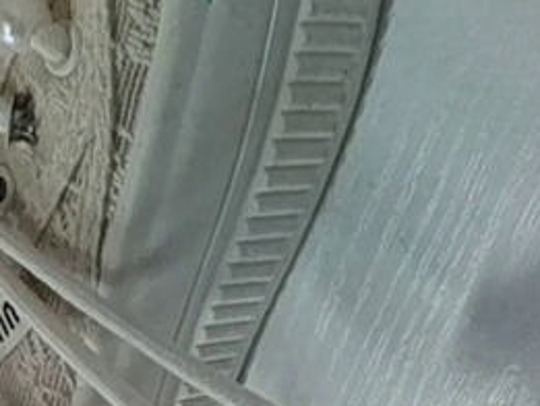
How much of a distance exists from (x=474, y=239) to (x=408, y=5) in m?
0.042

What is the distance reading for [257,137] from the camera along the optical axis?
119 millimetres

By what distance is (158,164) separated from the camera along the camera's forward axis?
0.109 meters

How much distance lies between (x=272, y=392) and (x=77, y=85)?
0.079 meters

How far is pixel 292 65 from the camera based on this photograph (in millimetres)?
116

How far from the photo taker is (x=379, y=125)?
0.415 feet

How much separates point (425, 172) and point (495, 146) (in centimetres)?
1.4

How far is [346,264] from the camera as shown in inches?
5.33

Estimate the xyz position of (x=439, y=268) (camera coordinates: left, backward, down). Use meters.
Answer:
(-0.030, -0.124, 0.012)

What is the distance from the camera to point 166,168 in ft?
0.364

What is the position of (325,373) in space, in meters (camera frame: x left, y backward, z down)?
(-0.011, -0.143, 0.035)

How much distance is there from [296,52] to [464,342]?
5.9 cm

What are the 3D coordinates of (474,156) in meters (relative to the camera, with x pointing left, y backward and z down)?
(-0.034, -0.116, -0.008)

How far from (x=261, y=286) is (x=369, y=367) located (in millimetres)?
26

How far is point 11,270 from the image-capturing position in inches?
4.65

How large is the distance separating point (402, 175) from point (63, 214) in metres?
0.059

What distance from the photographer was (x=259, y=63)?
0.366 ft

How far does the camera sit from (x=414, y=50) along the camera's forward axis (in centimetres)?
12.0
